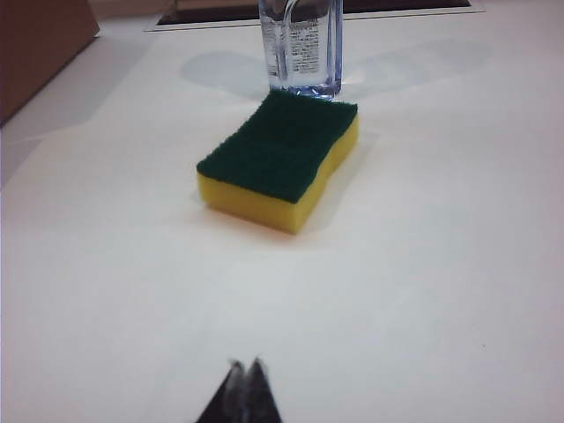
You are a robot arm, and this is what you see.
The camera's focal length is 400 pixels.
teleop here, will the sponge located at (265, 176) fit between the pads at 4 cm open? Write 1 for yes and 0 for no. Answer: 0
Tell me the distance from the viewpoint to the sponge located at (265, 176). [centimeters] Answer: 23.5 cm from the camera.
